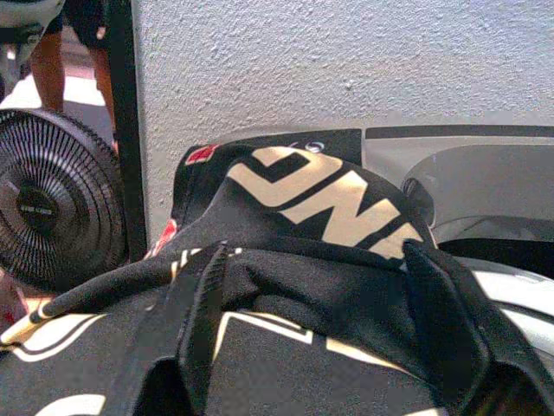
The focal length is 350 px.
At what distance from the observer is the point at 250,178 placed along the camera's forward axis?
138 millimetres

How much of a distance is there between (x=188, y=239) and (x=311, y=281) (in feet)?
0.163

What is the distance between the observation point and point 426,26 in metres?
0.340

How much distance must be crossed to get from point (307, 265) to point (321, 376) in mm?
34

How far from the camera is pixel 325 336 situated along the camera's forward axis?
0.327 feet

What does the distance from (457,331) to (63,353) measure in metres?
0.103

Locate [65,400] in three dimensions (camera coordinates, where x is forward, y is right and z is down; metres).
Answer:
(0.084, -0.051, 0.048)

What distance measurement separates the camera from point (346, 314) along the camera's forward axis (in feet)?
0.333

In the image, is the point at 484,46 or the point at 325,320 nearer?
the point at 325,320

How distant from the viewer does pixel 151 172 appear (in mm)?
422

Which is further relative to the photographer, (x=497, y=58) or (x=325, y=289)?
(x=497, y=58)

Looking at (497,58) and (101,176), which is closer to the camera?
(497,58)

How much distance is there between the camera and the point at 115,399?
61 millimetres

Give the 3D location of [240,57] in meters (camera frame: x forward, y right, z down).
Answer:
(0.349, -0.036, -0.142)

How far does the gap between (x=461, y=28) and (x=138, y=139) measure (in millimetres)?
360

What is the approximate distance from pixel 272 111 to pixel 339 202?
0.893 ft

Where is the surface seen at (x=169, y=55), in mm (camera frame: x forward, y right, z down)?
(348, -107, -143)

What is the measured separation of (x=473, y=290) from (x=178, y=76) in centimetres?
34.6

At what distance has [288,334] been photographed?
0.324ft

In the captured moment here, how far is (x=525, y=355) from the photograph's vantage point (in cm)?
6.8

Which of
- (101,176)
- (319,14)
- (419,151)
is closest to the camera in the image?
(419,151)

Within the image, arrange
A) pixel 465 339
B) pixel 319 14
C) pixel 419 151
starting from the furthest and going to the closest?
pixel 319 14, pixel 419 151, pixel 465 339

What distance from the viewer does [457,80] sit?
37.4 centimetres
